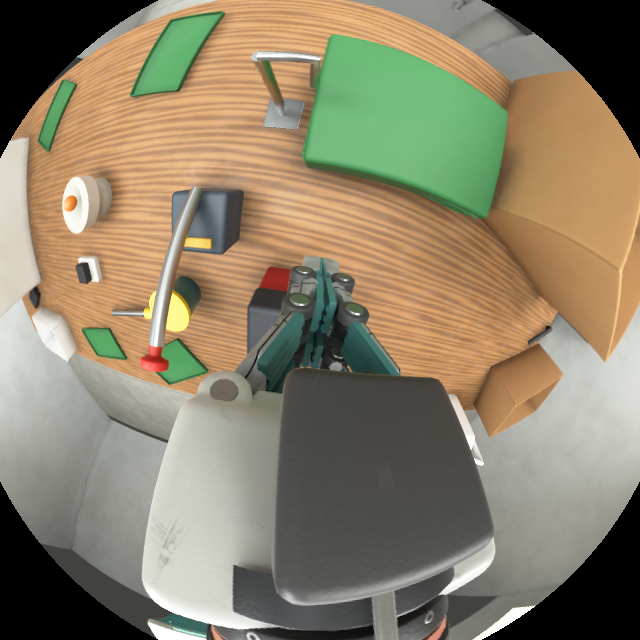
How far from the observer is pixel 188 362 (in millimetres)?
557

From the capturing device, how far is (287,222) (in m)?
0.36

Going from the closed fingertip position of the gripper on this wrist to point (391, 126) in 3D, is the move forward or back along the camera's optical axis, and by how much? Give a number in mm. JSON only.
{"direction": "forward", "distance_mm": 34}

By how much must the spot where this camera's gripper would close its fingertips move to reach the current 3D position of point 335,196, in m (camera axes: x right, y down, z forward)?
(0.030, -0.200, 0.186)

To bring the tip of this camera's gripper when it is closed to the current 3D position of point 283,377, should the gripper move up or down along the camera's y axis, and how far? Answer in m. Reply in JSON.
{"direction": "down", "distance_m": 0.042}

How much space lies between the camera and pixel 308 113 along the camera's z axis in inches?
9.52

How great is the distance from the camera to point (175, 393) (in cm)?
195.1

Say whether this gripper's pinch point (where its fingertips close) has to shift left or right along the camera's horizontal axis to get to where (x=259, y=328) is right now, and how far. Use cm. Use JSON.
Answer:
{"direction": "left", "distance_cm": 7.8}

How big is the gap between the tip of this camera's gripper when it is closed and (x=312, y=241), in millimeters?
268

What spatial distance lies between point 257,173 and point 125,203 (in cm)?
32.0

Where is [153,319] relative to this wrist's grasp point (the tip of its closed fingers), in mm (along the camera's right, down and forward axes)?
(-199, 15, 60)

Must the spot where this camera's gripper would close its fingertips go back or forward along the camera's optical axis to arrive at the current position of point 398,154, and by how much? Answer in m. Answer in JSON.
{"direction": "forward", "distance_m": 0.057}

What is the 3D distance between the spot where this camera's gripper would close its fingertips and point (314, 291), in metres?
0.04

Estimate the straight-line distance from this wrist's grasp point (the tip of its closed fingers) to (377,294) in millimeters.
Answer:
333

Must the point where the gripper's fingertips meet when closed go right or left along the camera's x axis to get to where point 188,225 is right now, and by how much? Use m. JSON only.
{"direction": "left", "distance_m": 0.171}

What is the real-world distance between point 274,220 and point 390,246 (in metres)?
0.23

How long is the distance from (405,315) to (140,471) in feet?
16.30

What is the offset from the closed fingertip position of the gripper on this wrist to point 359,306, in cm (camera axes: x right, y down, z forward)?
(2.2, 0.9, -4.9)

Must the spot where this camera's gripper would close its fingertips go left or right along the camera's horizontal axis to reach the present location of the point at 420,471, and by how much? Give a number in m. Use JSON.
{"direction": "right", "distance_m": 0.017}

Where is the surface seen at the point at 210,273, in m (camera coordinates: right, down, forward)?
(-0.230, -0.098, 0.407)
